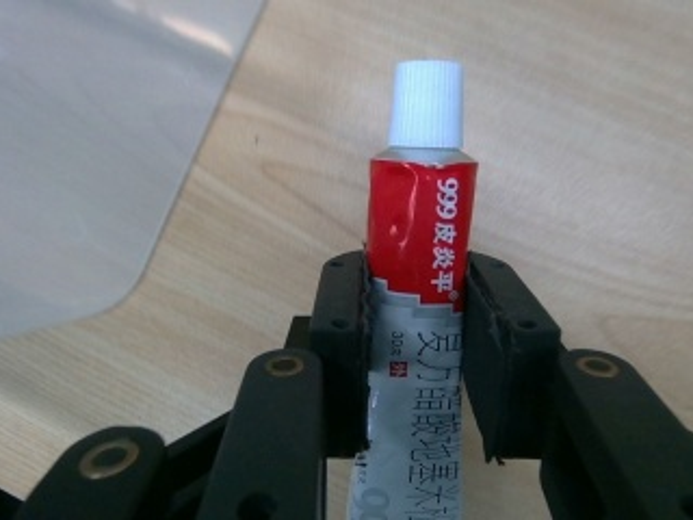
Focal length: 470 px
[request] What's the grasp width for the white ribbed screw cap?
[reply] approx. 0.5 inches
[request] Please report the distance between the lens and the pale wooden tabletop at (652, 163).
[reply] approx. 5.2 inches
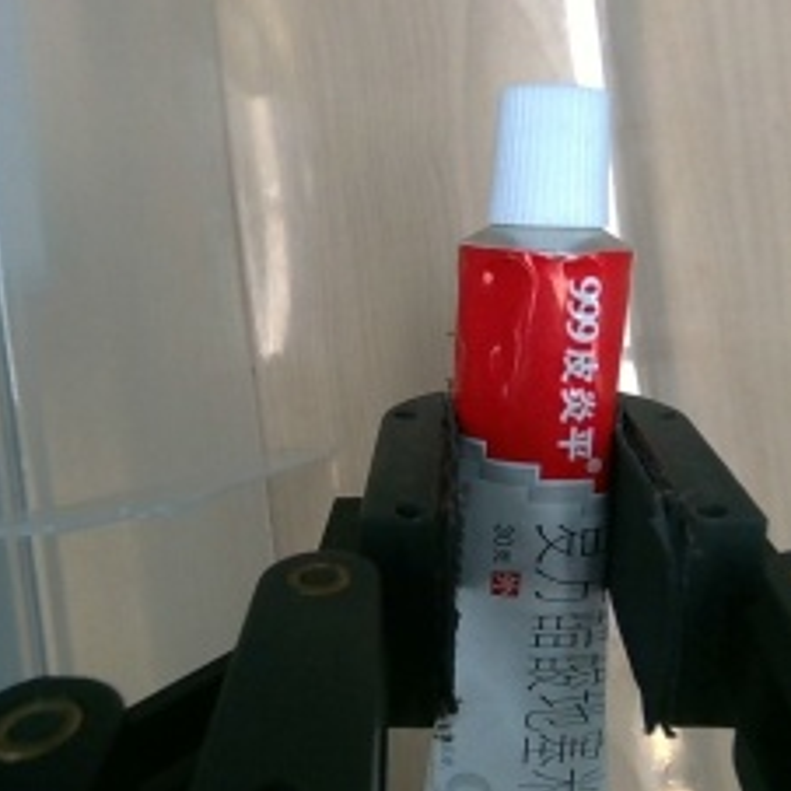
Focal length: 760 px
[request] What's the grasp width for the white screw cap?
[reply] approx. 0.6 inches
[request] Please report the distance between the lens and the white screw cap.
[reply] approx. 3.7 inches
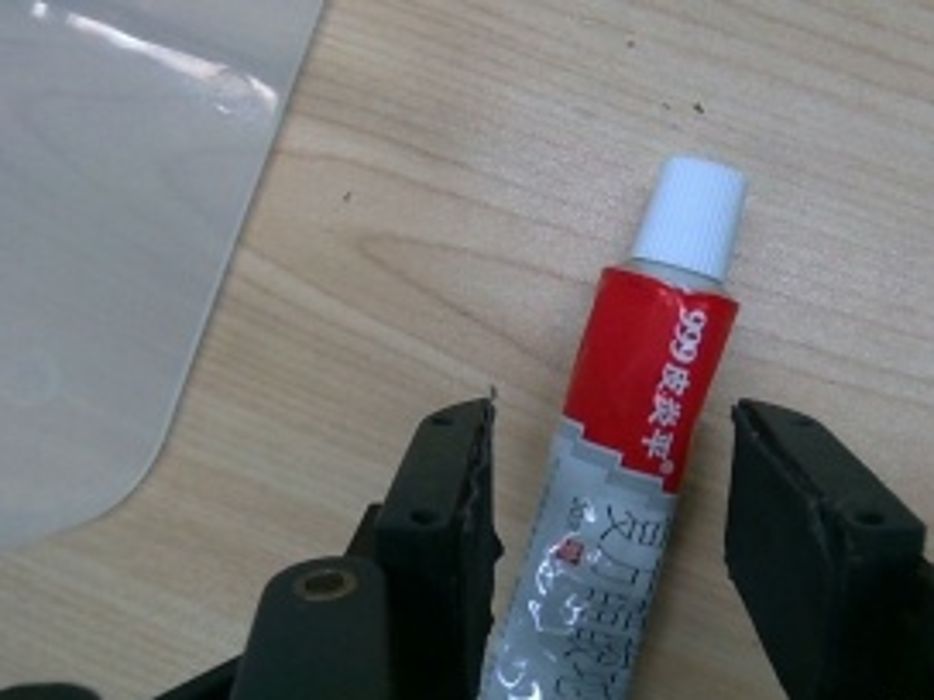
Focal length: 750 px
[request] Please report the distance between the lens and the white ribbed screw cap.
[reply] approx. 4.4 inches
